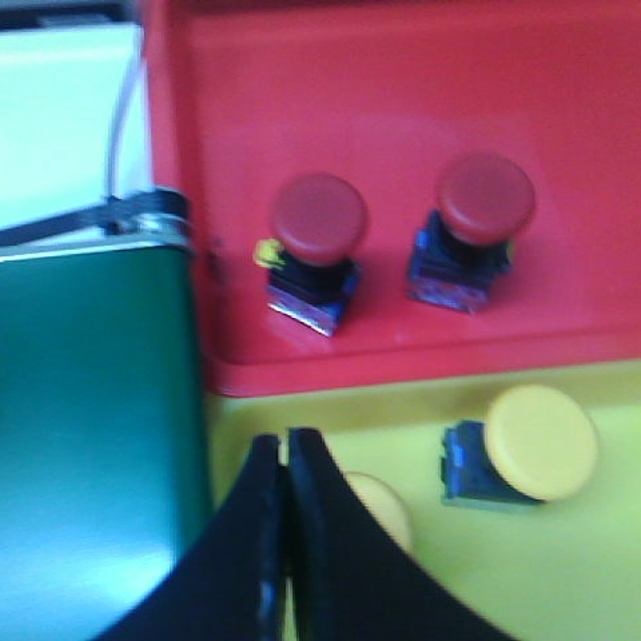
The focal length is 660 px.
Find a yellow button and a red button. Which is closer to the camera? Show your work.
Yellow button: at (540, 433), depth ≈ 22.0 cm
Red button: at (486, 194), depth ≈ 25.5 cm
Depths: 22.0 < 25.5
Closer to the camera: yellow button
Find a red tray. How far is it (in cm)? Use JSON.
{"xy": [589, 92], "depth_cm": 37.7}
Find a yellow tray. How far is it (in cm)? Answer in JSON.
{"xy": [608, 564], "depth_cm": 27.7}
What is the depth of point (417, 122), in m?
0.366
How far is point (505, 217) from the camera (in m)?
0.251
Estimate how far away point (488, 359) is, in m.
0.279
